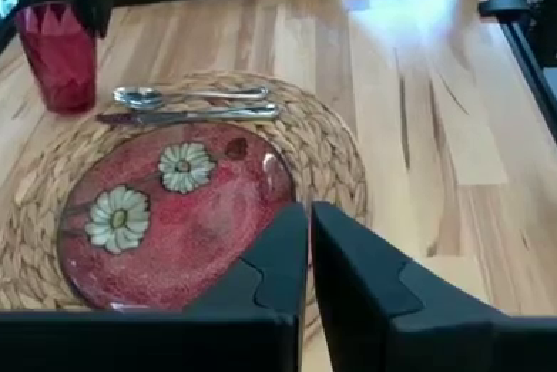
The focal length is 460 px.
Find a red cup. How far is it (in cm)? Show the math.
Pixel: (59, 43)
Edge pixels: (46, 3), (81, 110)
Apparent span = √((81 − 46)² + (110 − 3)²) = 113 px
Real span ≈ 13.5 cm
Distance = focal length × real span ÷ apparent span = 460 × 13.5 ÷ 113 = 55.0 cm
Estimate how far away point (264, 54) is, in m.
0.63
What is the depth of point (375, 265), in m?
0.07
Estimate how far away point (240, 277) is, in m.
0.07
